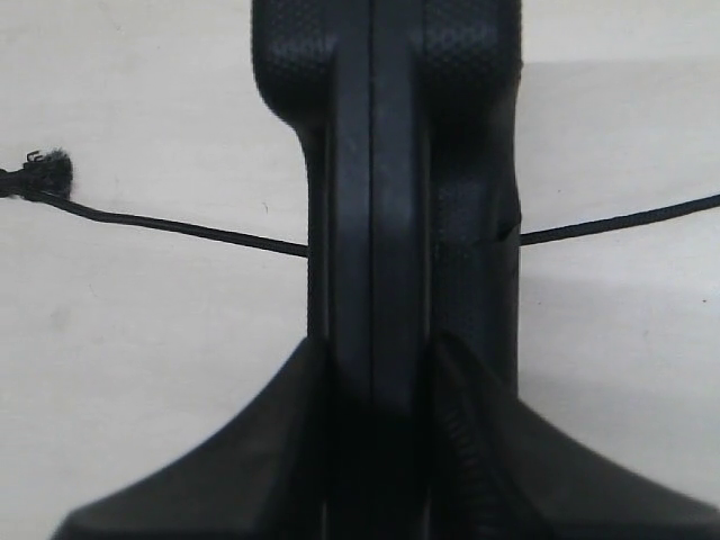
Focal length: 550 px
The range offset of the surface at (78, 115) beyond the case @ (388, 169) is 28.5 cm.
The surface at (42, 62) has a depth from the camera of 40.9 cm.
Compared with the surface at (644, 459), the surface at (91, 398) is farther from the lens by 9.3 cm.
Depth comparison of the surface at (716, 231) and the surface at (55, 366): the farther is the surface at (55, 366).
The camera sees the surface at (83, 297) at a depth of 38.6 cm.
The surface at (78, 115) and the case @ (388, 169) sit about 35.9 cm from each other.
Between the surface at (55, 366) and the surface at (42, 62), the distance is 22.0 cm.
